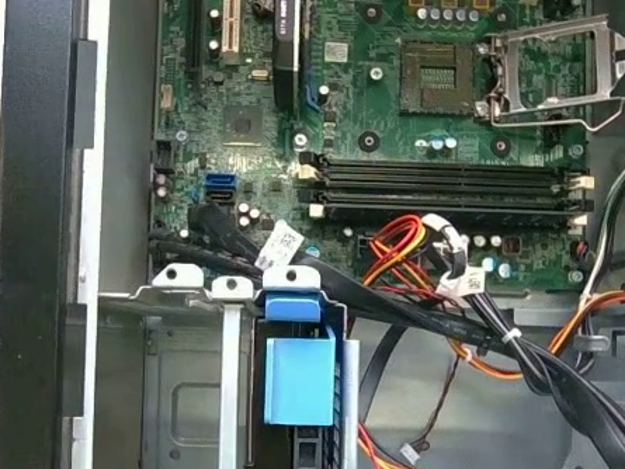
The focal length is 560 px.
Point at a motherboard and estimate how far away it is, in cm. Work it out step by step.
Pixel: (322, 106)
Edges: (156, 135), (586, 135)
Apparent size = 586 - 156 = 430 px
Physical size ~ 24.2 cm
Distance = focal length * physical size / apparent size = 560 * 24.2 / 430 = 31.5 cm
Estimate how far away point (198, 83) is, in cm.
31.2
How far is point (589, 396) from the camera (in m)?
0.228
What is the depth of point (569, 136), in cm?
31.3
